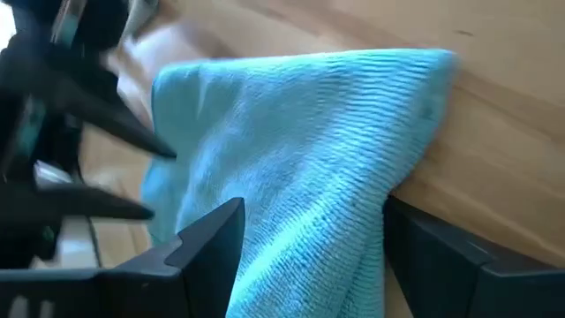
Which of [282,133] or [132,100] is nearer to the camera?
[282,133]

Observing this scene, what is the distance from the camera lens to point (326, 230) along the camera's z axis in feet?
0.321

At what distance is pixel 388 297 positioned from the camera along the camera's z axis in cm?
9.6

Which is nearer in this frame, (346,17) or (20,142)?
(346,17)

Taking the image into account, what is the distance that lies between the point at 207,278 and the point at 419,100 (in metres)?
0.078

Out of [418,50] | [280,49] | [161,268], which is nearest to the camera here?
[161,268]

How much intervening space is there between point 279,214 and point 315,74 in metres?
0.058

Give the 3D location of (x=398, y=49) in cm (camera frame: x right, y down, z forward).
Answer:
(3.6, -3.6, 9.2)

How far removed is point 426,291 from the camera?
3.00 inches

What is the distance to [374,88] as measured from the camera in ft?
0.309

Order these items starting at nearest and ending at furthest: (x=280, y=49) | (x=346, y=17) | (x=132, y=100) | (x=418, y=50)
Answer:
(x=418, y=50)
(x=346, y=17)
(x=280, y=49)
(x=132, y=100)

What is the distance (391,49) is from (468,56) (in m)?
0.022

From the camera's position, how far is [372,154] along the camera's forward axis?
0.305 ft

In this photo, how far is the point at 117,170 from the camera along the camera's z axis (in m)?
0.276

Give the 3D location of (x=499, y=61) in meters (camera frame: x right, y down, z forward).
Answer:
(0.058, -0.027, 0.077)

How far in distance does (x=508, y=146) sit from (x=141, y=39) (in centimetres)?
27.4

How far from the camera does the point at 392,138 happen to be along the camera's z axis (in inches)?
3.55

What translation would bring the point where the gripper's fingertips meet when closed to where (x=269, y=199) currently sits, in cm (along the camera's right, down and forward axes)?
(-1.8, -0.1, 1.6)

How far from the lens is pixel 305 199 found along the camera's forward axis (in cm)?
10.9

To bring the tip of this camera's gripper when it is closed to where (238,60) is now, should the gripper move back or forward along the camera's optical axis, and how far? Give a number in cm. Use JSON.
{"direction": "forward", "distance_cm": 3.8}

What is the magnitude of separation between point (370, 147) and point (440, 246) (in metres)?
0.036

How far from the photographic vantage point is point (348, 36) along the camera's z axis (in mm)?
109

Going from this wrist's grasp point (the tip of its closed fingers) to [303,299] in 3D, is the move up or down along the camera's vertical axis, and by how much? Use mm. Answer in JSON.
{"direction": "down", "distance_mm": 31}

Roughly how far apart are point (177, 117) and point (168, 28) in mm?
80

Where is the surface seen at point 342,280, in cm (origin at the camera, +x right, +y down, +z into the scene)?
(1.9, 4.1, 9.7)

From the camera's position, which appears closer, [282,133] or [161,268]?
[161,268]

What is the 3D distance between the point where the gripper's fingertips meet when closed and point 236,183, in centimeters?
5.1
